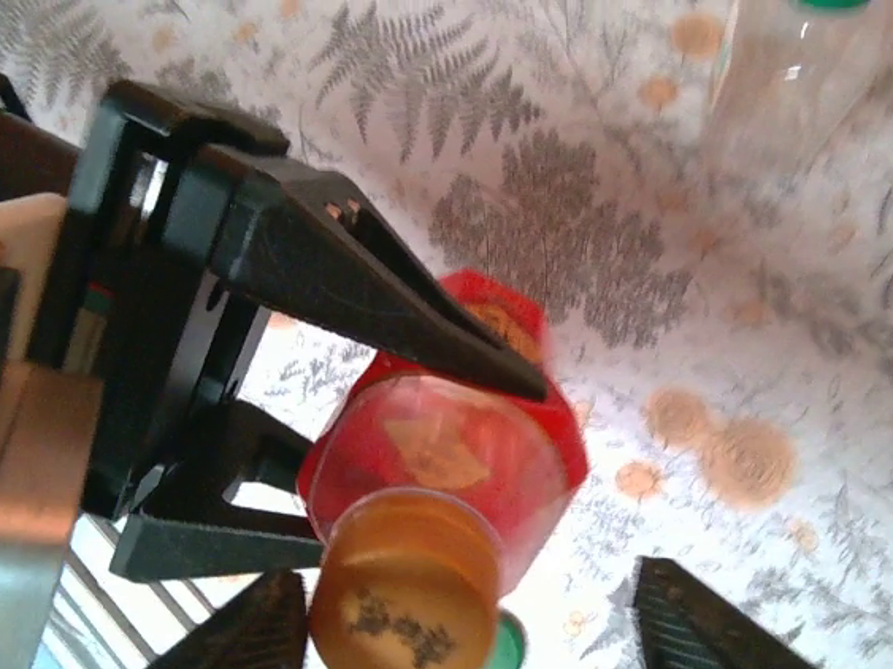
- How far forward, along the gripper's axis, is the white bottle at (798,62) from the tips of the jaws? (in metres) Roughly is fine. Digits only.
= 0.21
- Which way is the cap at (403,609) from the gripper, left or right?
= left
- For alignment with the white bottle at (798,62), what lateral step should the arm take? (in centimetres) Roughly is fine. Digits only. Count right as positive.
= +13
